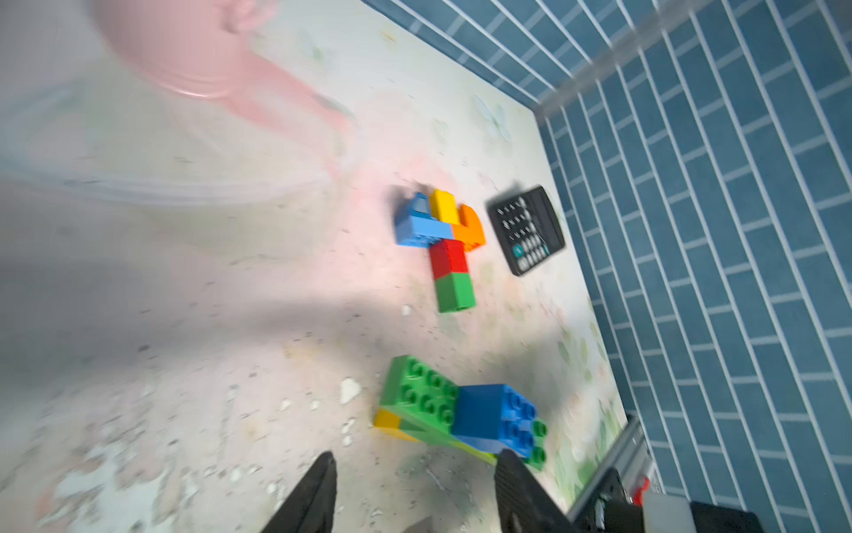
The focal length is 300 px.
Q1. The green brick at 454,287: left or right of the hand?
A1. That's right.

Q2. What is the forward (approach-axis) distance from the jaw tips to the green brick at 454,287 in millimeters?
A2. About 235 mm.

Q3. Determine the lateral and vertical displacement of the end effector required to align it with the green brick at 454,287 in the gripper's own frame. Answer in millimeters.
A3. It's 43 mm to the right and 65 mm down in the gripper's frame.

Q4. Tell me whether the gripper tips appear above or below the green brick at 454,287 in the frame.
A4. In the frame, the gripper tips are below the green brick at 454,287.

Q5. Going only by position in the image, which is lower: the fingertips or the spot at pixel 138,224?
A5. The fingertips are lower in the image.

